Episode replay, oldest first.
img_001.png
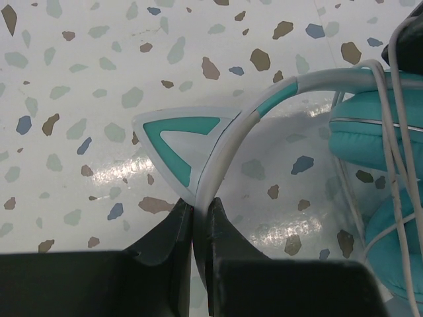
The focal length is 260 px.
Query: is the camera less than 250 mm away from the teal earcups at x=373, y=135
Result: yes
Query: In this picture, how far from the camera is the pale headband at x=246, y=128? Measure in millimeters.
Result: 121 mm
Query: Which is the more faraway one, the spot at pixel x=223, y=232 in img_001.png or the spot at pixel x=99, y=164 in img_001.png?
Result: the spot at pixel x=99, y=164 in img_001.png
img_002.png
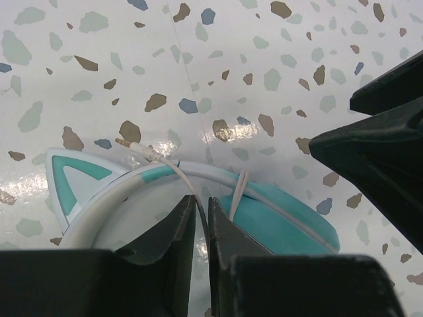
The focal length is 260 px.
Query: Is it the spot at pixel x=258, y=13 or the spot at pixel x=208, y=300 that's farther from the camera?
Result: the spot at pixel x=258, y=13
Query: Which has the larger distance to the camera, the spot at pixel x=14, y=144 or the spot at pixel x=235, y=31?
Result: the spot at pixel x=235, y=31
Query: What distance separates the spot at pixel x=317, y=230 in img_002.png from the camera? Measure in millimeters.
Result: 143 mm
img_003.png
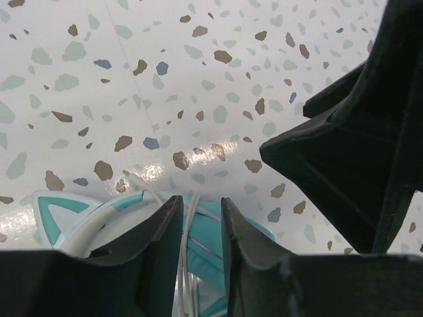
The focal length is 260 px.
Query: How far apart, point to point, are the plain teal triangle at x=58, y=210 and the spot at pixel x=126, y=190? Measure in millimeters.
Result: 57 mm
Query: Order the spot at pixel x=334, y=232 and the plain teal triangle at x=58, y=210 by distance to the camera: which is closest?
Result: the plain teal triangle at x=58, y=210
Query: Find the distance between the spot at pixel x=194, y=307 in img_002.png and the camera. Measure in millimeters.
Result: 191 mm
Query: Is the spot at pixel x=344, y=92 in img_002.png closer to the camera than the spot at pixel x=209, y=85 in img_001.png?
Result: no
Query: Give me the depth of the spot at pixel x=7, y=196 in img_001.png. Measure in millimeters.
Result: 204 mm
